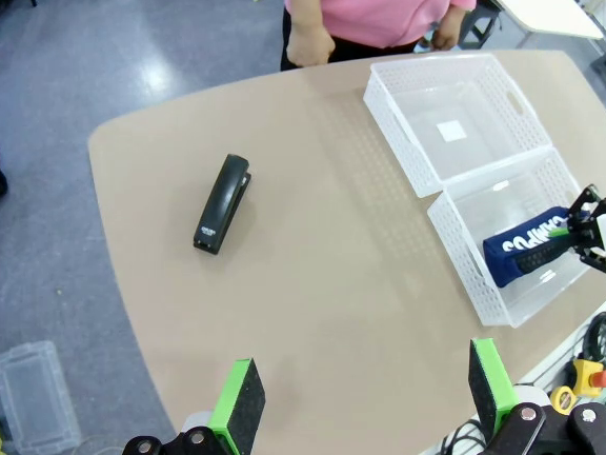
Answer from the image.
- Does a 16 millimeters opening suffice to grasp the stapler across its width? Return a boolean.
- False
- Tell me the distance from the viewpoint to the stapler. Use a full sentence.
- The distance from the camera to the stapler is 431 millimeters.
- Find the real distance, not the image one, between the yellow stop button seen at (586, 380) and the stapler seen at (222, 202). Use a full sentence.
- distance from the yellow stop button to the stapler is roughly 772 millimeters
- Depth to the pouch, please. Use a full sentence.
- Looking through the camera, the pouch is about 497 millimeters away.
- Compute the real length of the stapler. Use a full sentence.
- Taking its longest dimension, the stapler measures about 120 millimeters.
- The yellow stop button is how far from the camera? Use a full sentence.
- The photo places the yellow stop button at a depth of 649 millimeters.
